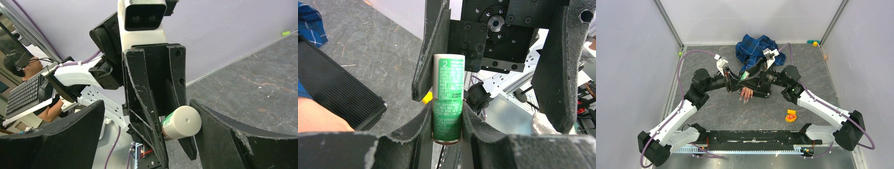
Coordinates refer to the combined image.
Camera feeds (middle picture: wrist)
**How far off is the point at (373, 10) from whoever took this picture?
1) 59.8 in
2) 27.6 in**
2)

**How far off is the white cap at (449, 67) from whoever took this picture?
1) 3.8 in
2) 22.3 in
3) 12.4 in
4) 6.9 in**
1)

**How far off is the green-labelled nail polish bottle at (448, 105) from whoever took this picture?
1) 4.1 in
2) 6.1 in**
1)

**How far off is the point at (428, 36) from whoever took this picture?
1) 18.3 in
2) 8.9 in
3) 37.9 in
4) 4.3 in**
4)

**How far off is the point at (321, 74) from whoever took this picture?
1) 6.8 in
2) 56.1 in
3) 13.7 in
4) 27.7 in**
3)

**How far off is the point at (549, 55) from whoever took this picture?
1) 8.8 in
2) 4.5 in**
2)

